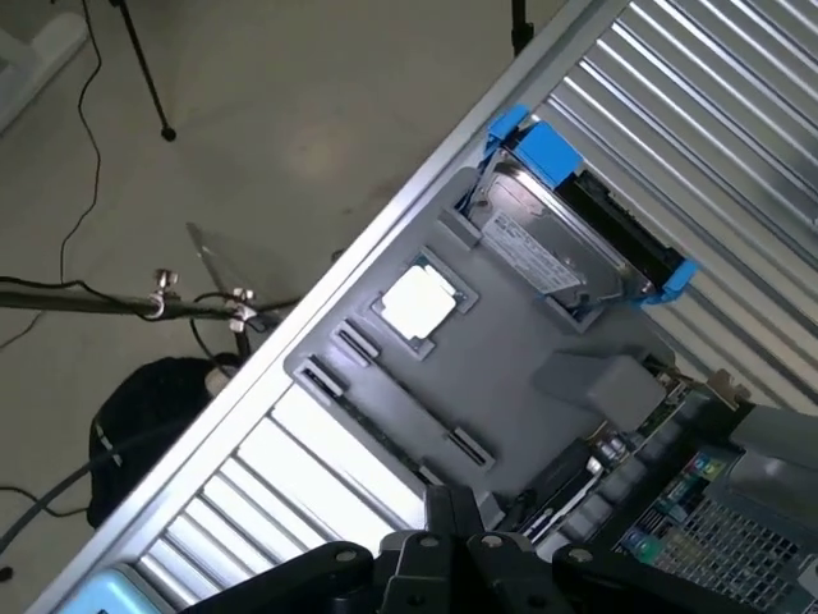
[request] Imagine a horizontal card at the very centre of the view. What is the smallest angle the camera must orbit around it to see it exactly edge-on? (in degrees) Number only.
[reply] 86
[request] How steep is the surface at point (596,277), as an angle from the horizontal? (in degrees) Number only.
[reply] 90
